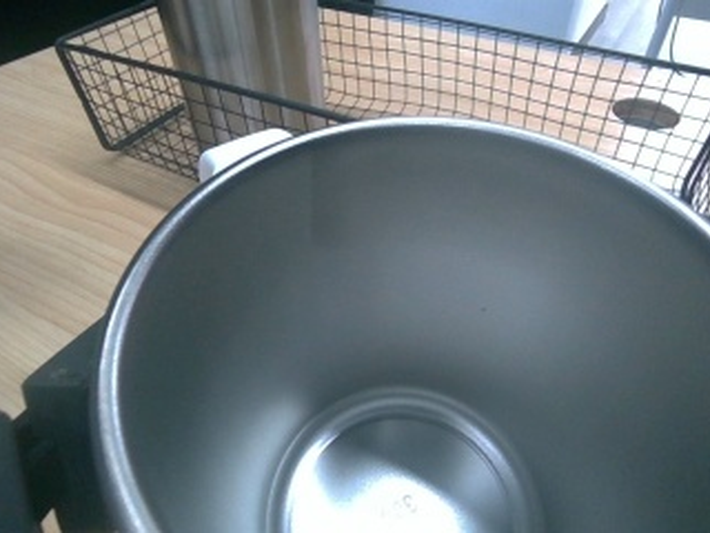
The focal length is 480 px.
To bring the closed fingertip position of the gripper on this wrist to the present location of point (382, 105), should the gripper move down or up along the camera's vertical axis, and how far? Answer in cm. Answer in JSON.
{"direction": "up", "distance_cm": 13.6}

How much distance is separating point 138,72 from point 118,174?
0.561ft

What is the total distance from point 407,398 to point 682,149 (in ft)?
1.050

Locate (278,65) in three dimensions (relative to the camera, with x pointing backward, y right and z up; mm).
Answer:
(-270, -42, 112)

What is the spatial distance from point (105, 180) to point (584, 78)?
393mm

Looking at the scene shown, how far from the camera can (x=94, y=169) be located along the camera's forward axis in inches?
13.59

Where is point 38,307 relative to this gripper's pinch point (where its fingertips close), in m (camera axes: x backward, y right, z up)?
(-0.145, -0.178, -0.015)

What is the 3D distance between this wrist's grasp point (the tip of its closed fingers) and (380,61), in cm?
39.4

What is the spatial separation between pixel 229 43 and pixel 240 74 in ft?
0.054

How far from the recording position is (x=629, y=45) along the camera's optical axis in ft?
6.158

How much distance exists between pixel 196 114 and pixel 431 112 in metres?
0.184

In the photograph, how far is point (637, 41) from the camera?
190.7 centimetres

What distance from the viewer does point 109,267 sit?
27.4 centimetres

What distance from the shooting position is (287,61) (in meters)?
0.272

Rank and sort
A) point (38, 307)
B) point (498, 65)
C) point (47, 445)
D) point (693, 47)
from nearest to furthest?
point (47, 445)
point (38, 307)
point (498, 65)
point (693, 47)

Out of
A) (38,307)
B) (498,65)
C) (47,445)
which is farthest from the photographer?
(498,65)

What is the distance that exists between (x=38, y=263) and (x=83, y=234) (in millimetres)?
28

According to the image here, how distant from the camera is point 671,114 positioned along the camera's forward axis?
368 millimetres

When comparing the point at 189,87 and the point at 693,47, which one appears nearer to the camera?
the point at 189,87

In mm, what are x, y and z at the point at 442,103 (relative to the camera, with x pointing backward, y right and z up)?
(-390, 72, 133)

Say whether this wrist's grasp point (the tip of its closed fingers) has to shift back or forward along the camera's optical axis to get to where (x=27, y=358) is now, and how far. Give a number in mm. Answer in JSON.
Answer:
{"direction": "forward", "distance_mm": 122}

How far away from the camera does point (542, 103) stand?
0.364m

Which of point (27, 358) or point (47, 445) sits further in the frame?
point (27, 358)

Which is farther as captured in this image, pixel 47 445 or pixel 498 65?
pixel 498 65

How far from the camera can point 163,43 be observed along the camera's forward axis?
0.509 meters

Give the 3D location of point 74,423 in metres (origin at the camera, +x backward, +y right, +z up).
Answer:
(-0.064, -0.036, -0.020)

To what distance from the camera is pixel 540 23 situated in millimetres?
1599
